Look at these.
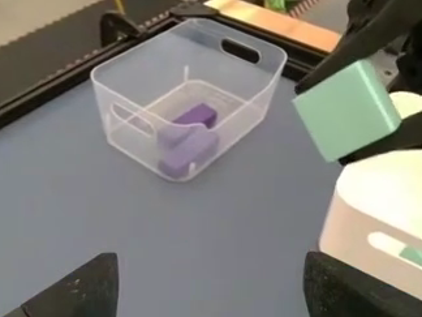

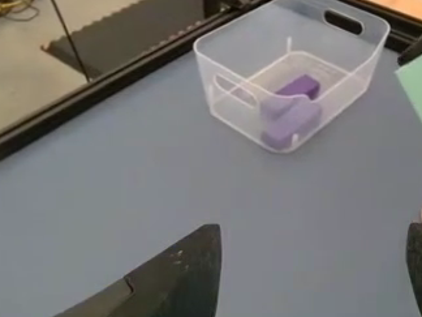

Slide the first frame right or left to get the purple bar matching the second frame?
Right
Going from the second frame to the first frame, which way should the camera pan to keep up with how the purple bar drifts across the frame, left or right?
Left
